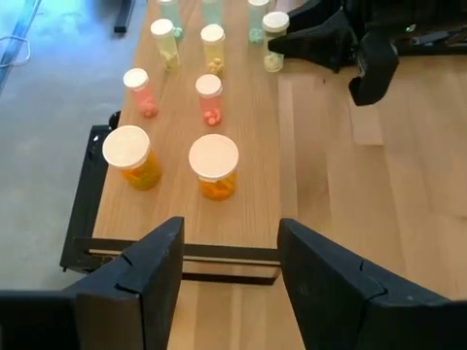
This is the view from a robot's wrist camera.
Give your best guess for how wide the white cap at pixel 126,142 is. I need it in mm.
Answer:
Around 46 mm, I'd say.
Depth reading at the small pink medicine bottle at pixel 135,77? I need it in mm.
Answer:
358 mm or so.
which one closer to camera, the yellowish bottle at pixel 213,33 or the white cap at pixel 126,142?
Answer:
The closer one is the white cap.
